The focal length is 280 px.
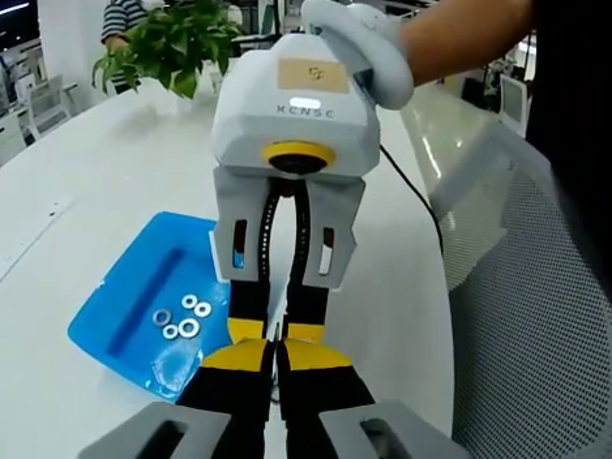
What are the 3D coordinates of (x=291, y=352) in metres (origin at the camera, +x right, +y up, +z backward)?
(-0.004, -0.047, -0.097)

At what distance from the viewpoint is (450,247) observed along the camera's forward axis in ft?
1.23

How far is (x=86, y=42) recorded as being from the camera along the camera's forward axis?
5.302 ft

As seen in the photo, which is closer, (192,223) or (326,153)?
(326,153)

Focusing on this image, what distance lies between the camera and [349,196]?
0.15m

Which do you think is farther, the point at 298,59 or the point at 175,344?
the point at 175,344

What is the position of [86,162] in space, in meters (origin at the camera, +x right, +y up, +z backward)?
(-0.480, 0.145, -0.455)

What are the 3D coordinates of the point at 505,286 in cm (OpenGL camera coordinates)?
(21.9, -6.3, -23.8)

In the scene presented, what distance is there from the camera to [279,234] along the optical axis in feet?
1.08

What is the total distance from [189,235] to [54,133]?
0.91 meters

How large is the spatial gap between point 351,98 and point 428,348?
0.761ft

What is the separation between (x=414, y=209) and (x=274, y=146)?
33.5 cm

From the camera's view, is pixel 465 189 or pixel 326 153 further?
pixel 465 189

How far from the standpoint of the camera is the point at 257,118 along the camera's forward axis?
3.34 inches

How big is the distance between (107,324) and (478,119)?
4.88m

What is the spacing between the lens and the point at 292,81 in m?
0.09

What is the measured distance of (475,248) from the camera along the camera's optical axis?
1.096 feet

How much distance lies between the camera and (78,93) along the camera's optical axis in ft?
6.08

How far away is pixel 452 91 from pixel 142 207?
5550 mm

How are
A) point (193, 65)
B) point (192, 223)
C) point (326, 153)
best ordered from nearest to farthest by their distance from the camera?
1. point (326, 153)
2. point (192, 223)
3. point (193, 65)

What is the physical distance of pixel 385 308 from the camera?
0.26m

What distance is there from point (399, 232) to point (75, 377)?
402 mm

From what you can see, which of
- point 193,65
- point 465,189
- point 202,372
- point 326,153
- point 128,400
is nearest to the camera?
point 202,372
